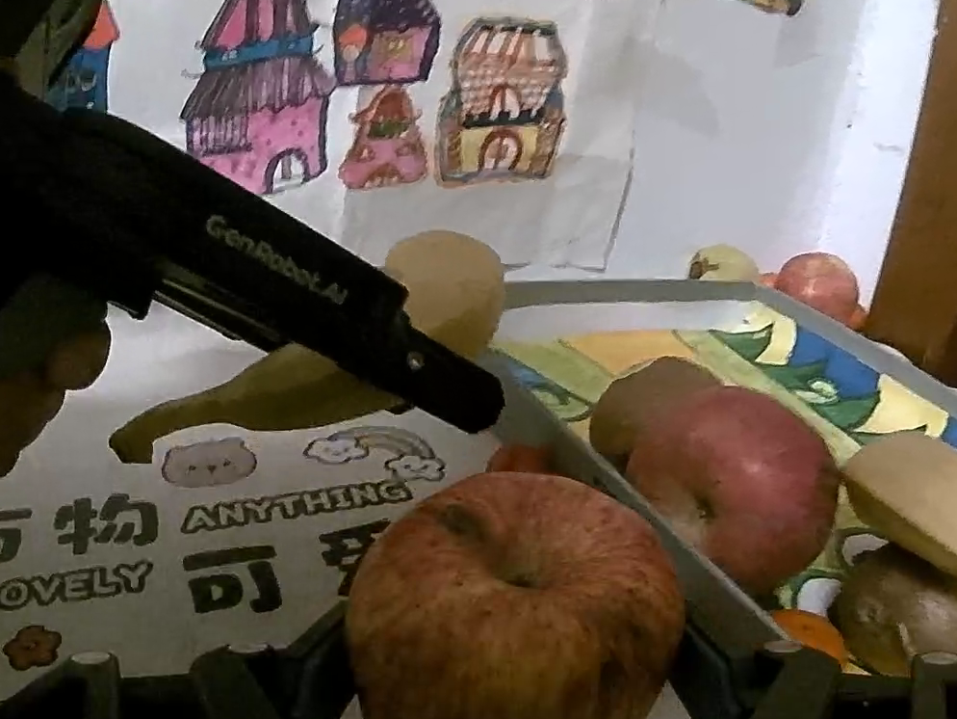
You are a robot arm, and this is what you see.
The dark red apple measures 4.5 cm across.
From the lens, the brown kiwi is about 17.9 cm away.
